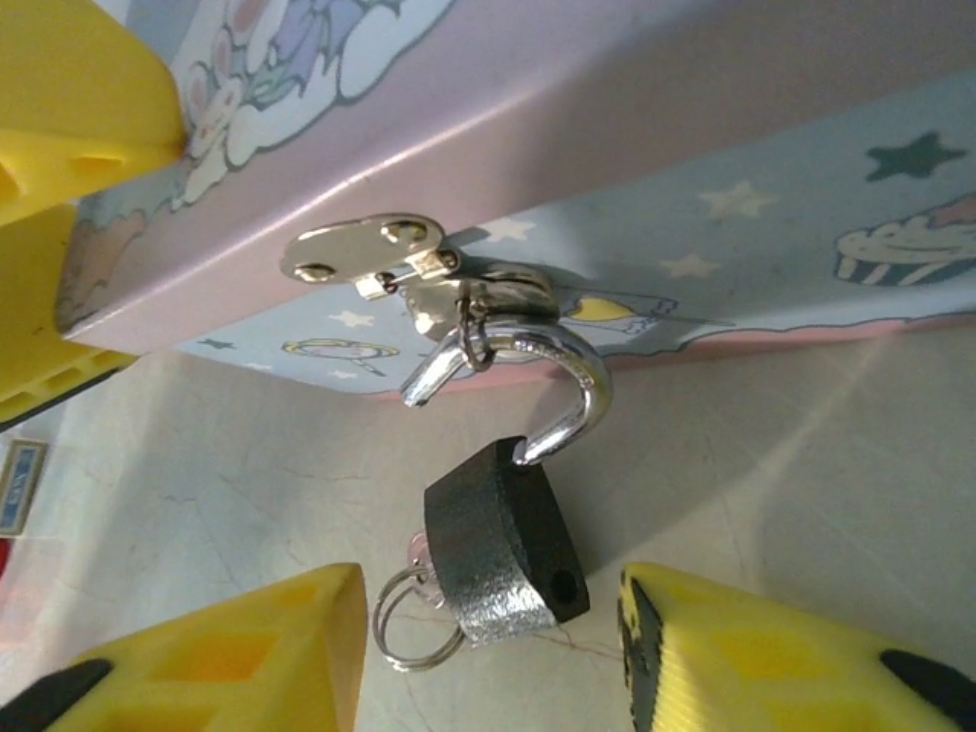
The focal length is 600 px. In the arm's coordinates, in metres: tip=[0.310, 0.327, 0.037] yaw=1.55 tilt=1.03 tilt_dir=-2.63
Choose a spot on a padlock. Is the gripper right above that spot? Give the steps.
Padlock: pixel (496, 540)
Going straight down, the gripper lands at: (501, 594)
Error right in the picture ≈ 0.001 m
Error up in the picture ≈ 0.008 m
Picture right, in the arm's axes = (cos(yaw), sin(yaw)) = (cos(1.55), sin(1.55)) = (0.021, 1.000)
Picture up, in the arm's axes = (-sin(yaw), cos(yaw)) = (-1.000, 0.021)
Move = error right * picture right + error up * picture up = 0.001 * (0.021, 1.000) + 0.008 * (-1.000, 0.021) = (-0.008, 0.001) m
Goal = tip + move = (0.310, 0.327) + (-0.008, 0.001) = (0.302, 0.328) m
Distance to move = sqrt((-0.008)^2 + 0.001^2) = 0.008 m
Lined up (within 0.02 m)? 0.008 < 0.02, so yes
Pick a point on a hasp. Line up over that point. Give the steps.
Hasp: pixel (368, 252)
Going straight down, the gripper lands at: (501, 594)
Error right in the picture ≈ 0.017 m (as if seen from straight overhead; perspective puts the point's pixel left of the landing spot)
Error up in the picture ≈ 0.035 m
Picture right, in the arm's axes = (cos(yaw), sin(yaw)) = (cos(1.55), sin(1.55)) = (0.021, 1.000)
Picture up, in the arm's axes = (-sin(yaw), cos(yaw)) = (-1.000, 0.021)
Move = error right * picture right + error up * picture up = 0.017 * (0.021, 1.000) + 0.035 * (-1.000, 0.021) = (-0.035, 0.018) m
Goal = tip + move = (0.310, 0.327) + (-0.035, 0.018) = (0.275, 0.345) m
Distance to move = sqrt((-0.035)^2 + 0.018^2) = 0.039 m
Lined up already (within 0.02 m)? 0.039 >= 0.02, so no
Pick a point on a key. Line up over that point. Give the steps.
Key: pixel (414, 554)
Going straight down, the gripper lands at: (501, 594)
Error right in the picture ≈ -0.042 m
Error up in the picture ≈ 0.009 m
Picture right, in the arm's axes = (cos(yaw), sin(yaw)) = (cos(1.55), sin(1.55)) = (0.021, 1.000)
Picture up, in the arm's axes = (-sin(yaw), cos(yaw)) = (-1.000, 0.021)
Move = error right * picture right + error up * picture up = -0.042 * (0.021, 1.000) + 0.009 * (-1.000, 0.021) = (-0.010, -0.042) m
Goal = tip + move = (0.310, 0.327) + (-0.010, -0.042) = (0.300, 0.285) m
Distance to move = sqrt((-0.010)^2 + (-0.042)^2) = 0.043 m
Lined up already (within 0.02 m)? 0.043 >= 0.02, so no
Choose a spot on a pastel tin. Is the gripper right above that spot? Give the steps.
Pastel tin: pixel (732, 200)
Going straight down, the gripper lands at: (501, 594)
Error right in the picture ≈ 0.051 m
Error up in the picture ≈ 0.034 m
Picture right, in the arm's axes = (cos(yaw), sin(yaw)) = (cos(1.55), sin(1.55)) = (0.021, 1.000)
Picture up, in the arm's axes = (-sin(yaw), cos(yaw)) = (-1.000, 0.021)
Move = error right * picture right + error up * picture up = 0.051 * (0.021, 1.000) + 0.034 * (-1.000, 0.021) = (-0.033, 0.052) m
Goal = tip + move = (0.310, 0.327) + (-0.033, 0.052) = (0.277, 0.379) m
Distance to move = sqrt((-0.033)^2 + 0.052^2) = 0.062 m
Lined up (within 0.02 m)? 0.062 >= 0.02, so no
